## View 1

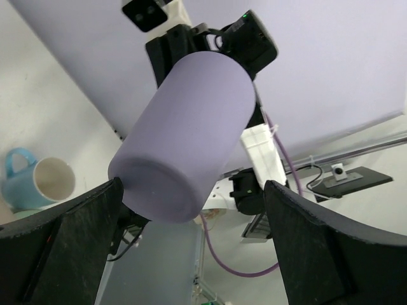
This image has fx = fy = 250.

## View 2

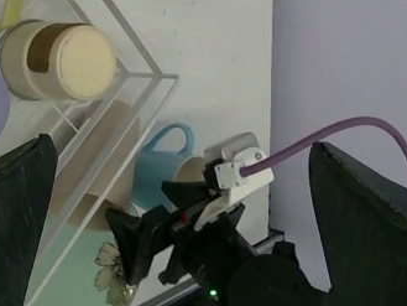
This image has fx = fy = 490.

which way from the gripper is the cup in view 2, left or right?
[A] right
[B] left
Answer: B
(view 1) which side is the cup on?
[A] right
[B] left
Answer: B
